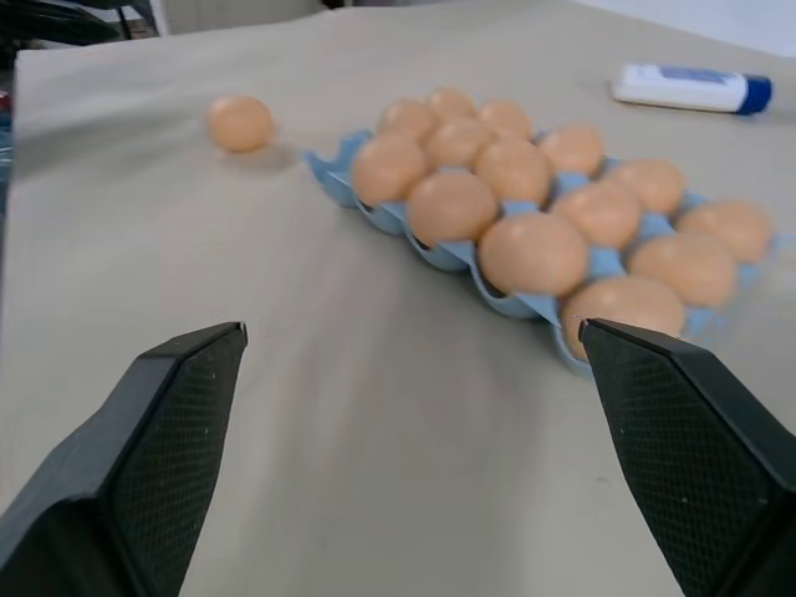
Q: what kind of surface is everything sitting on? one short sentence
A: Everything is on a plain, pale beige tabletop.
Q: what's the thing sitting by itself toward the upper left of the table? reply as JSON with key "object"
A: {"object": "egg"}
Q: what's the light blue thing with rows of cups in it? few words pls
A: an egg tray
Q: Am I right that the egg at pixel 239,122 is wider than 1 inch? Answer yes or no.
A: Yes
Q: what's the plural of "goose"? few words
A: geese
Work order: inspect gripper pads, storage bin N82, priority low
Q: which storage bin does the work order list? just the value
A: N82
